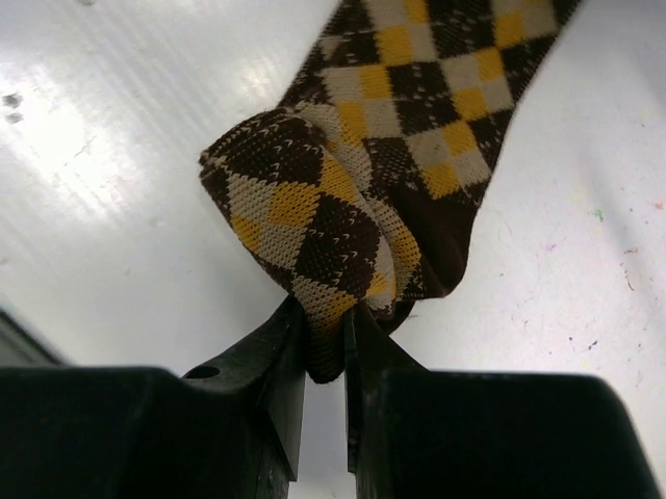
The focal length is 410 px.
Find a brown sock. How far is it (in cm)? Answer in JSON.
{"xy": [350, 187], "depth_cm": 12.5}
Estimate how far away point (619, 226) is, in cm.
20.3
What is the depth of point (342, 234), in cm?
12.0
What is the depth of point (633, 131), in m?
0.195
